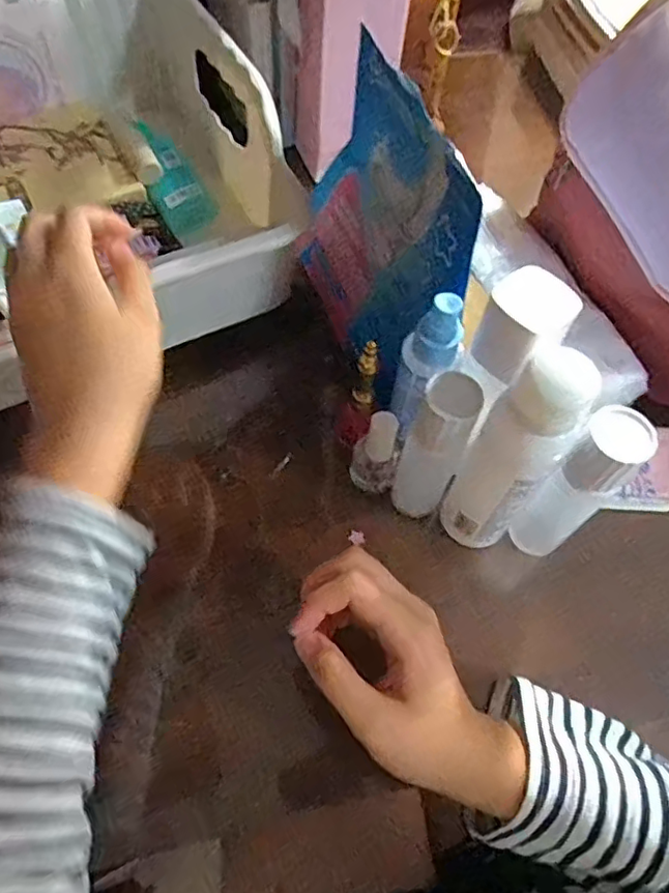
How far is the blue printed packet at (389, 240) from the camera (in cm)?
42.0
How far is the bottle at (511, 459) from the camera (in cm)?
35.1
